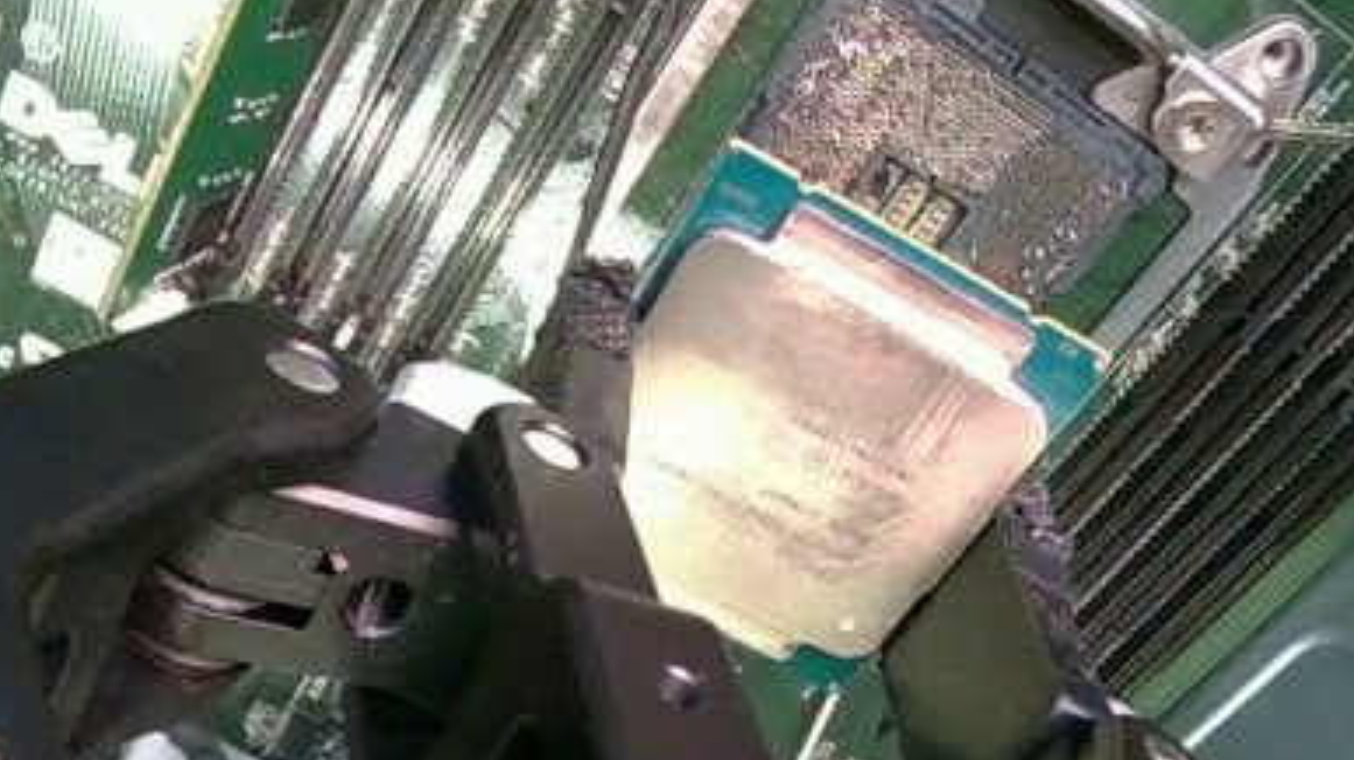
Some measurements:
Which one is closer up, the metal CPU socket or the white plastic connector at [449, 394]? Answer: The white plastic connector.
